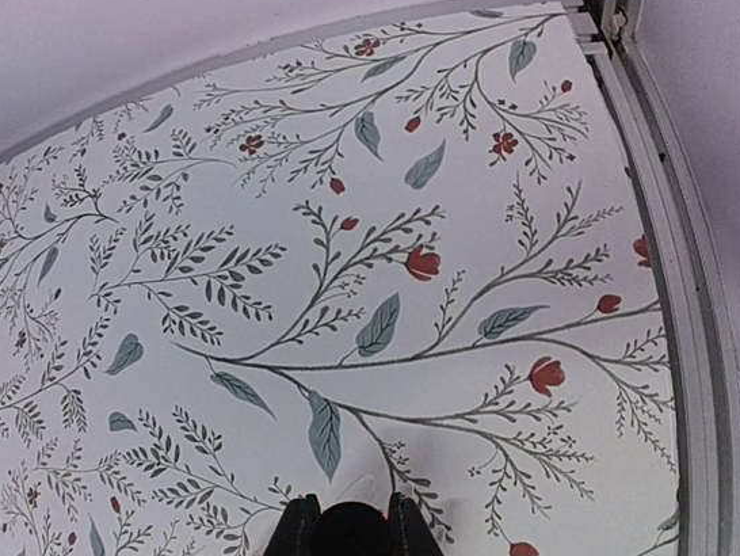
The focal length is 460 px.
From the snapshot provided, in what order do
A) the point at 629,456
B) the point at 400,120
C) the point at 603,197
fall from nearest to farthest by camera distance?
the point at 629,456, the point at 603,197, the point at 400,120

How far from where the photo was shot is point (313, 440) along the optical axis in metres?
0.196

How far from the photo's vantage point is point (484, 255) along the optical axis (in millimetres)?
203

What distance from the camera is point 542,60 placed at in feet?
0.747

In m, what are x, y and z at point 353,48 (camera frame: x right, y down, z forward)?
(-0.009, -0.143, 0.264)

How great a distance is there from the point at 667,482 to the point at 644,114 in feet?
0.743

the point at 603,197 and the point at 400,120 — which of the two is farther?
the point at 400,120

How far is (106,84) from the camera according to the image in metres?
0.329

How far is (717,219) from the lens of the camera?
212mm

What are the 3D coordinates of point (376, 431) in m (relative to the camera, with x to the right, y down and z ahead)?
(0.003, 0.066, 0.191)

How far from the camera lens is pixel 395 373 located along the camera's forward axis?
197 millimetres

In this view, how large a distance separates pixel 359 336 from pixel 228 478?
0.308ft

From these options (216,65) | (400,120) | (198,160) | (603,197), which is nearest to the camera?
(603,197)

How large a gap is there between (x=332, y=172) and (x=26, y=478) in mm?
285

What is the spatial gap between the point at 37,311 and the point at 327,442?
0.237 m

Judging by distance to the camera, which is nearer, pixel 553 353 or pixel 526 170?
pixel 553 353

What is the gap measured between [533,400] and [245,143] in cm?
20.9

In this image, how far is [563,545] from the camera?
0.511 feet

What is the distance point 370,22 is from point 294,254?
168 mm

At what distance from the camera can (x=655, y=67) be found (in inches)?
9.93

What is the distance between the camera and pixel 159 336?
0.768ft

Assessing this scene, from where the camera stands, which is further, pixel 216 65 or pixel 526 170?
pixel 216 65

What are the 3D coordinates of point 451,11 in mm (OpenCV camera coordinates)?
(54, -169, 258)
